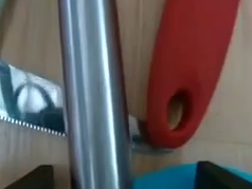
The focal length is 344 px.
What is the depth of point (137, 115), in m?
0.113
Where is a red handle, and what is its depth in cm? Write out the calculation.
Location: (196, 32)
Edges: (160, 26), (229, 43)
Apparent size = √((229 - 160)² + (43 - 26)²) = 71 px
Actual size ≈ 2.2 cm
Depth = focal length × actual size / apparent size = 344 × 2.2 / 71 = 10.7 cm
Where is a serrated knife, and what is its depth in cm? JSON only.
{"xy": [12, 100], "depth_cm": 10.9}
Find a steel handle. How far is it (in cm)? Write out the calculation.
Location: (89, 86)
Edges: (65, 119), (127, 115)
Apparent size = √((127 - 65)² + (119 - 115)²) = 62 px
Actual size ≈ 1.7 cm
Depth = focal length × actual size / apparent size = 344 × 1.7 / 62 = 9.4 cm
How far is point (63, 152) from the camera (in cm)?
11.1
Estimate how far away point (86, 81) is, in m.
0.091
